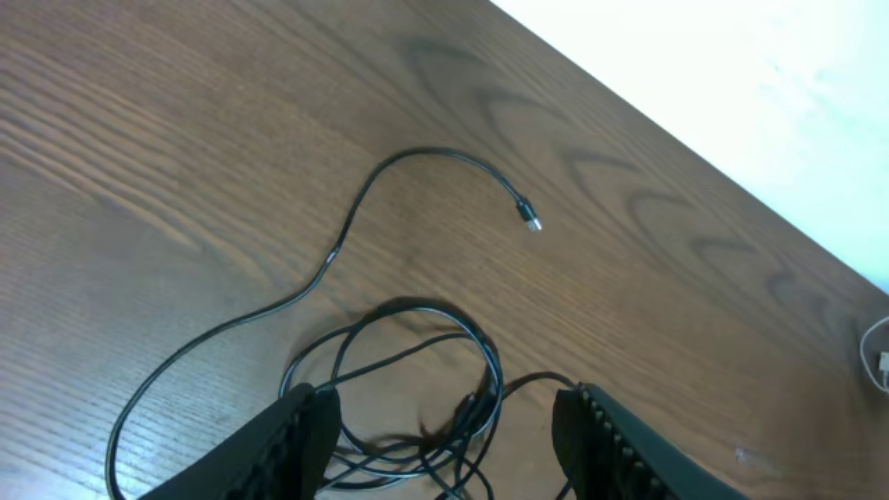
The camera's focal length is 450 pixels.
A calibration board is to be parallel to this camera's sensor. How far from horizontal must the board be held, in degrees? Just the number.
21
